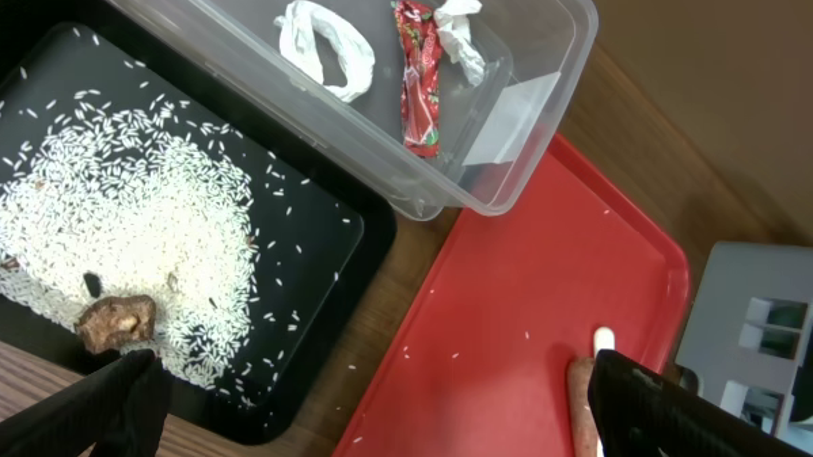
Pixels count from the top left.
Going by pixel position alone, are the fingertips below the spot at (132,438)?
no
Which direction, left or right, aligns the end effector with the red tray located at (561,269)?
right
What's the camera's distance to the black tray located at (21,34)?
25.7 centimeters
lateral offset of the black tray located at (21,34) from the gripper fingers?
21.1 centimeters left
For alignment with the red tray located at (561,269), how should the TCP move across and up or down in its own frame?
17.8 centimeters right; 16.2 centimeters down
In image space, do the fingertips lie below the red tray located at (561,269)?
yes
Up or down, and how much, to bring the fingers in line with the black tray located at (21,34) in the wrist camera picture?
5.6 centimeters up
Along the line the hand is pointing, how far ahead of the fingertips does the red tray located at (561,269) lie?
29.2 centimeters
